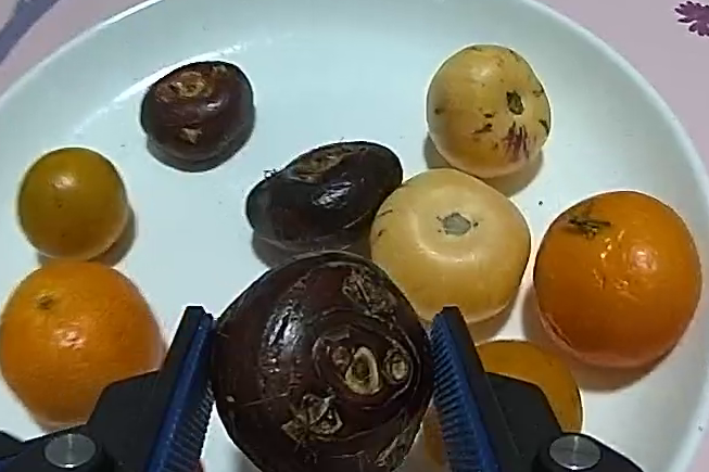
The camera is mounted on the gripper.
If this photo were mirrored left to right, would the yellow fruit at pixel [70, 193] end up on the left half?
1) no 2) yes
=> 1)
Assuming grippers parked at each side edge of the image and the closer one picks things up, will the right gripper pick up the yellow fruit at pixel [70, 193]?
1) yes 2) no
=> 2)
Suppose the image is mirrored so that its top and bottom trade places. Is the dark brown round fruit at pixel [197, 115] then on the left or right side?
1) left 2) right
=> 1)
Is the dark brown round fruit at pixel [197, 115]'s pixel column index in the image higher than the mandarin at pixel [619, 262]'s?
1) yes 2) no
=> 2)
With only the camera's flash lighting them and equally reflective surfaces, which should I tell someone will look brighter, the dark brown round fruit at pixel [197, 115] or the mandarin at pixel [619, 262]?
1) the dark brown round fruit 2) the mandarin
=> 2)
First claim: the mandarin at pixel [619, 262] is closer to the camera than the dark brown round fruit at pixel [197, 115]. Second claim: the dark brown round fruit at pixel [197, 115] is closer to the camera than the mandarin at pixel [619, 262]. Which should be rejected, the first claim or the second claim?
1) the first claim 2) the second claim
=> 2)
